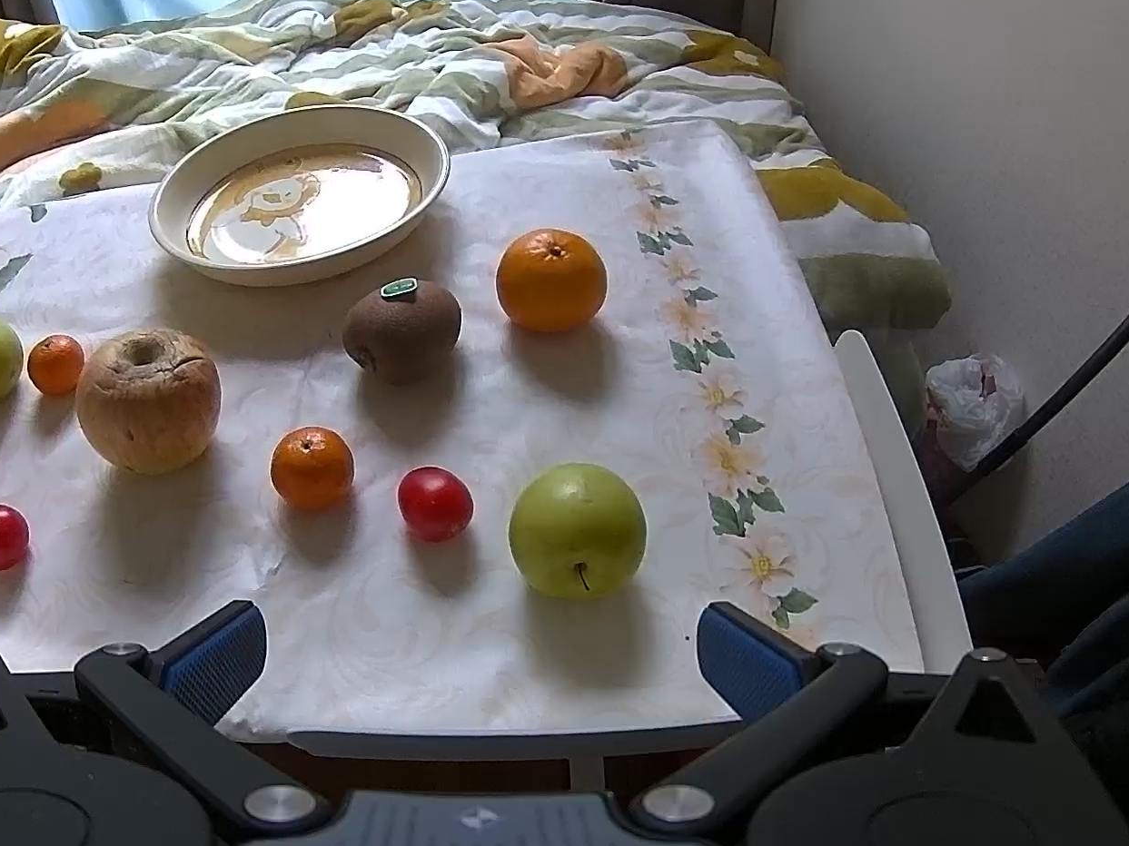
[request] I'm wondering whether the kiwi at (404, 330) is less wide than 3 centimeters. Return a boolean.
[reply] false
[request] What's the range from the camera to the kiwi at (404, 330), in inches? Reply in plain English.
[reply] The kiwi at (404, 330) appears at a camera distance of 12.2 inches.
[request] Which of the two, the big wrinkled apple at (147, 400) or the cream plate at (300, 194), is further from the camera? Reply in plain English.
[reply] Of the big wrinkled apple at (147, 400) and the cream plate at (300, 194), the more distant from the viewpoint is the cream plate.
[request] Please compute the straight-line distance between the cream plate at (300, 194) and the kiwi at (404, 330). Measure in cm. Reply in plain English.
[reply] Going straight from the cream plate at (300, 194) to the kiwi at (404, 330) covers 18.6 centimeters.
